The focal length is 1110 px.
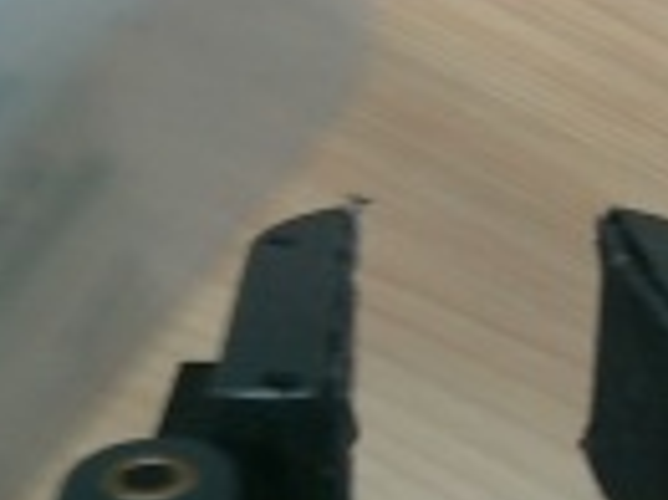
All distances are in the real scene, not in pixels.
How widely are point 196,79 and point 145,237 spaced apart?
0.103 ft

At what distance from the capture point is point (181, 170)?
19.9cm

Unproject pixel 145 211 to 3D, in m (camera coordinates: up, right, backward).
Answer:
(0.007, -0.032, -0.194)

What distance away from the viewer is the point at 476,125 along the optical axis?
251 mm

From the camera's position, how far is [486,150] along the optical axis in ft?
0.812

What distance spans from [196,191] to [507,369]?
7.0 cm

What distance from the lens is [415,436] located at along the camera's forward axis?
211 mm

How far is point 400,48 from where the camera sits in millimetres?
263

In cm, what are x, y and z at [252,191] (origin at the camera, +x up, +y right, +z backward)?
(1.2, -1.7, -23.3)

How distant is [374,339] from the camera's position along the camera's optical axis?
22.2cm

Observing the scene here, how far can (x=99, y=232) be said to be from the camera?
18.4 centimetres

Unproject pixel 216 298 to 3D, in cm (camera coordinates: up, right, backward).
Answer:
(-1.0, -2.4, -22.8)

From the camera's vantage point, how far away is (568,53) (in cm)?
26.3

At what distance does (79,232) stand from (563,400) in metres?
0.098

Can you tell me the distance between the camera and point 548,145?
0.814ft
